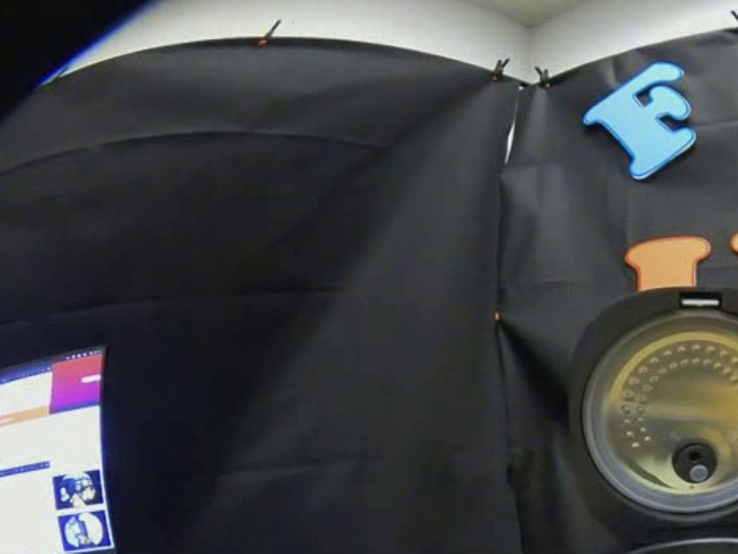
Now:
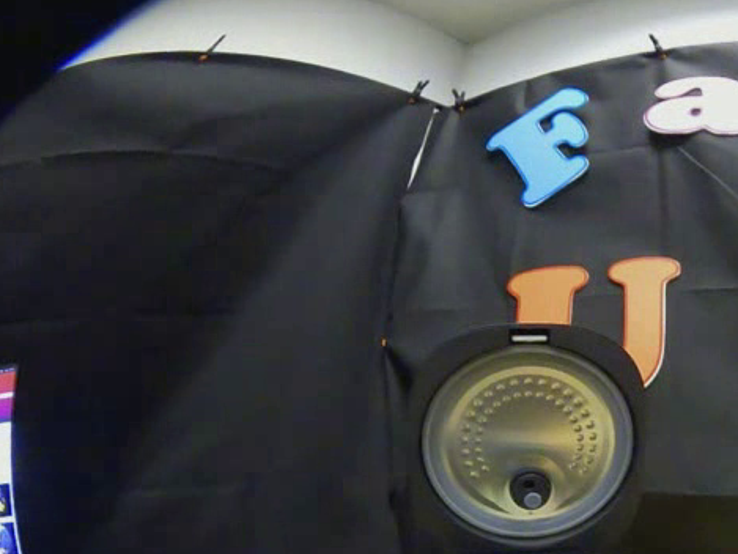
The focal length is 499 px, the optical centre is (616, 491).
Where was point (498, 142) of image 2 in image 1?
[595, 116]
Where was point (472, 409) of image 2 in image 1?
[636, 377]
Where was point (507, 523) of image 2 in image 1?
[669, 498]
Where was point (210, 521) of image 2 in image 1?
[317, 501]
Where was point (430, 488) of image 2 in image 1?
[588, 462]
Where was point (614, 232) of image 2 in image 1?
[732, 203]
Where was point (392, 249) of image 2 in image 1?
[497, 224]
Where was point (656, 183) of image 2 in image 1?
out of view
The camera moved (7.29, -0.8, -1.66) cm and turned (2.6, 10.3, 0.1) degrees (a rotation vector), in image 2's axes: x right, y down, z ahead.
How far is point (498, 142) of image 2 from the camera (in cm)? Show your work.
Same point in image 1: (595, 116)
Lens distortion: too large to triangulate
Depth ≈ 85.3 cm
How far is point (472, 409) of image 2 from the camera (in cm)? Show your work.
Same point in image 1: (636, 377)
Lens distortion: too large to triangulate
Depth ≈ 43.8 cm
